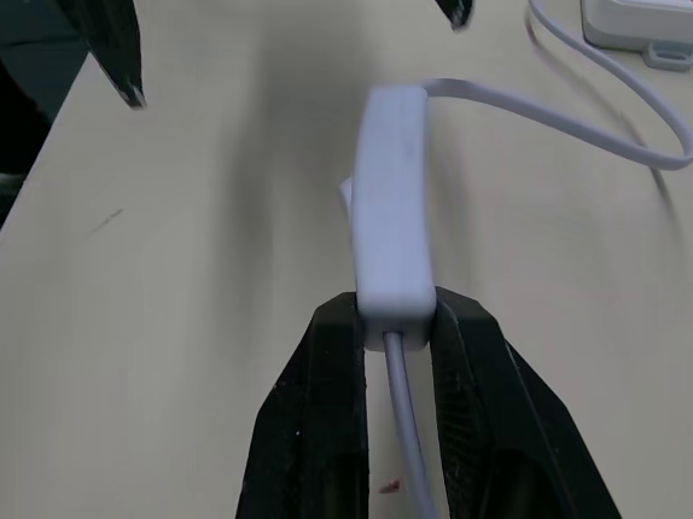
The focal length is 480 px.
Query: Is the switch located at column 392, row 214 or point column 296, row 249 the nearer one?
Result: switch located at column 392, row 214
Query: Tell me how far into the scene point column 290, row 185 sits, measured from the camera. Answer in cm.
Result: 21.4
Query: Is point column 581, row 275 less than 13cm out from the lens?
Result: no
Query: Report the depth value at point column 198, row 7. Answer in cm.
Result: 27.5
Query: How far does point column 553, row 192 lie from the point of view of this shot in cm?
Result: 21.6
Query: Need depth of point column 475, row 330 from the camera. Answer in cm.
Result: 7.5
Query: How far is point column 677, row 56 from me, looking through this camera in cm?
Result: 26.2
